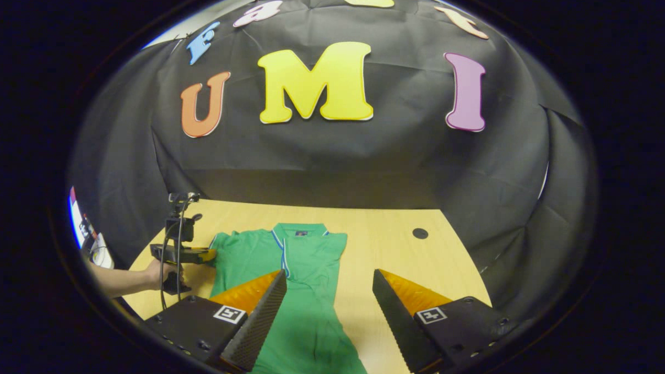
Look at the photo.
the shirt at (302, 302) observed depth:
29 cm
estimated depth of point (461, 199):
53 cm
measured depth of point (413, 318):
6 cm
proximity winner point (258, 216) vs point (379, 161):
Point (379, 161)
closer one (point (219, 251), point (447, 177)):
Point (219, 251)
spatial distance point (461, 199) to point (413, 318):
64 cm
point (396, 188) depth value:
56 cm
